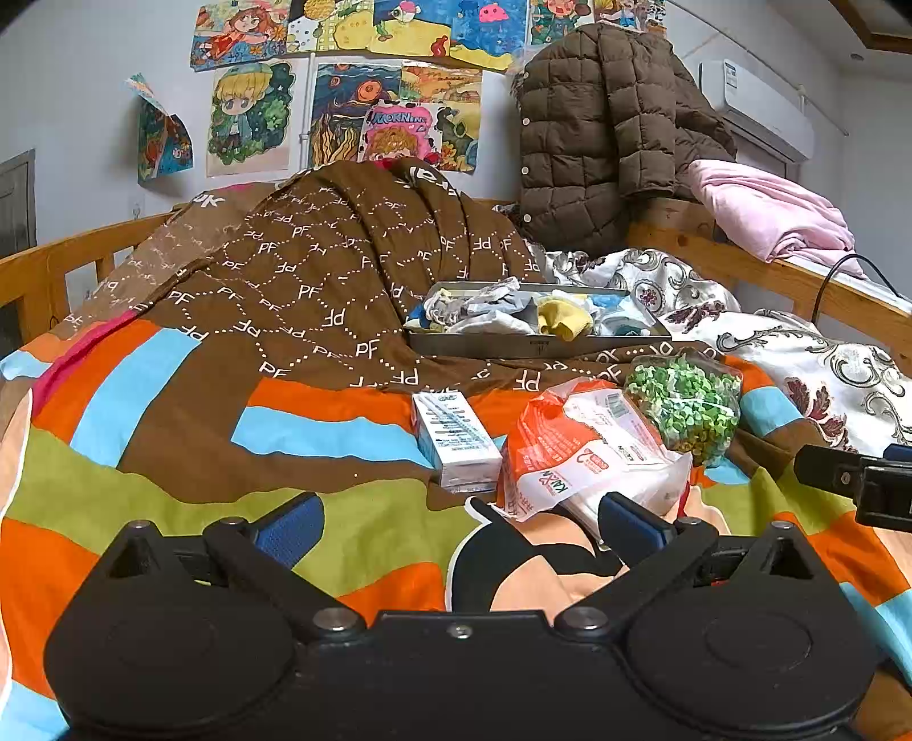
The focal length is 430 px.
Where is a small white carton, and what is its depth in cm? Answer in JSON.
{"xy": [456, 439], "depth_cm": 36.6}
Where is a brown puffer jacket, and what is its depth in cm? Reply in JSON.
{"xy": [599, 131], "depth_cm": 85.4}
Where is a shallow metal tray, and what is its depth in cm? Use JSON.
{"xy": [536, 345], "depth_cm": 54.8}
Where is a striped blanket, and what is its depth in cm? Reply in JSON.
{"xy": [171, 399], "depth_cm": 29.4}
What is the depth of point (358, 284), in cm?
63.5
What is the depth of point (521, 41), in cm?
105.8
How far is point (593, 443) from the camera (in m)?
0.320
